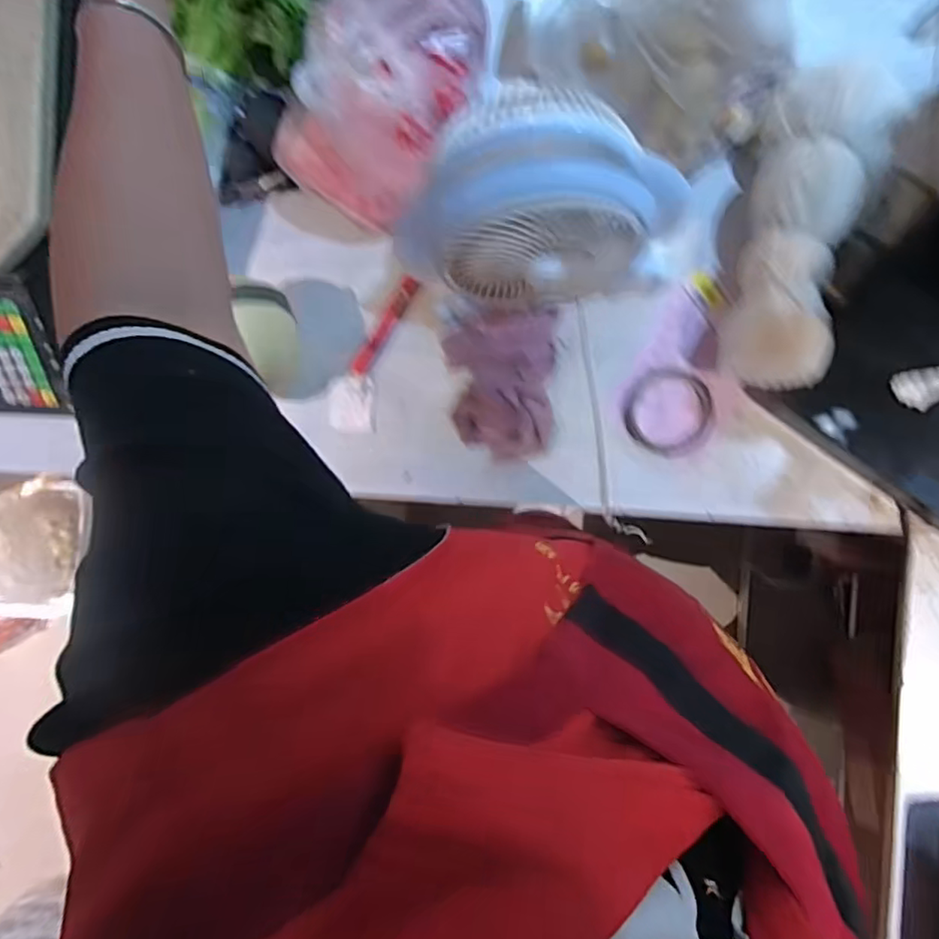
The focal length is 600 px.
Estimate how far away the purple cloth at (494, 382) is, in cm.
65.4
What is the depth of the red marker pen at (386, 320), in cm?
69.3
